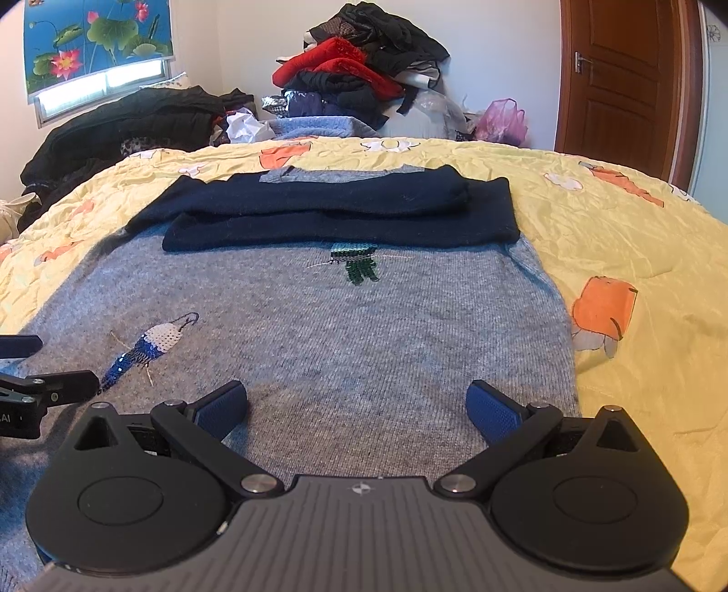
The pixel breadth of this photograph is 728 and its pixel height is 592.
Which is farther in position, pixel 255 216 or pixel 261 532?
pixel 255 216

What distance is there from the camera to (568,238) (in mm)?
262

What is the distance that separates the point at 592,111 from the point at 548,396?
7.608ft

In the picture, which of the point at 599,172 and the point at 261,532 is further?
the point at 599,172

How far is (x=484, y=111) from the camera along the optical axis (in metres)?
1.686

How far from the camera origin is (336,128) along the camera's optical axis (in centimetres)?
80.0

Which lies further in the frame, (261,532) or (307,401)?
(307,401)

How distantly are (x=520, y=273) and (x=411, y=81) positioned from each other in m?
1.788

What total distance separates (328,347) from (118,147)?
3.053 ft

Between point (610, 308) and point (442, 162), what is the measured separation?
33.3 centimetres

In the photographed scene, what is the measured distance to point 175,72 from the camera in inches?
74.54

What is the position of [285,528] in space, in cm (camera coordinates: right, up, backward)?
(-1.2, -3.5, -4.4)

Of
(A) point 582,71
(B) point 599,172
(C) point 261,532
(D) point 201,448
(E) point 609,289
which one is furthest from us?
(A) point 582,71

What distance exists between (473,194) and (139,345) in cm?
31.5

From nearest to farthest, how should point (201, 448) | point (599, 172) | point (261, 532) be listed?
point (261, 532)
point (201, 448)
point (599, 172)

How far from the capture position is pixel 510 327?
0.174 metres

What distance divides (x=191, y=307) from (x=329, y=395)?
0.119 m

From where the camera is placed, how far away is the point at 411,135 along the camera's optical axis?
1.597 meters

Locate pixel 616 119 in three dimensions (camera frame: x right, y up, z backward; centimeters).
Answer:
(164.5, 118.8, -145.4)

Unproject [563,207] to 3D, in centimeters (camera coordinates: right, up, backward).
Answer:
(22.6, 10.8, -31.8)

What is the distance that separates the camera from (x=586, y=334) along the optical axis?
163 millimetres

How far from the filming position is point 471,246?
0.246 metres

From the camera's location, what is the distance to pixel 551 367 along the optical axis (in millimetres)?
146
